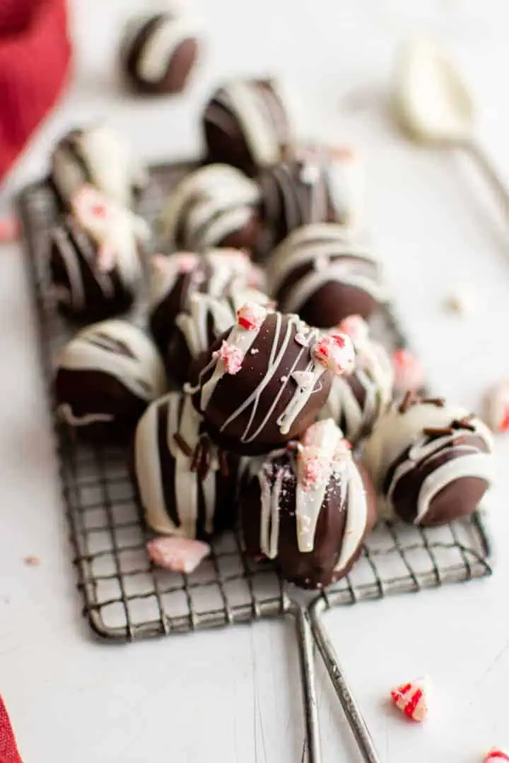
Given the metal wire grid and the surface at (491, 270), return the one closer to the camera.

The metal wire grid.

From this vantage point, how far off is the crushed peppermint candy at (177, 553)?

Roughly 35.8 centimetres.

Which is nearer to the camera, would you say: the surface at (432, 318) or the surface at (287, 465)?

The surface at (287, 465).

distance from camera to the chocolate truffle at (307, 507)?

Roughly 33.8 centimetres.

Can you tell how far the surface at (266, 516) is from the camera?

Roughly 34.4 centimetres.

how far is the crushed peppermint candy at (177, 553) from the metal wire grid at (228, 569) in real life

Roughly 1.4 centimetres.

How much distance lies between the surface at (287, 465) and the chocolate truffle at (307, 507), point to point?

Roughly 1.2 centimetres.

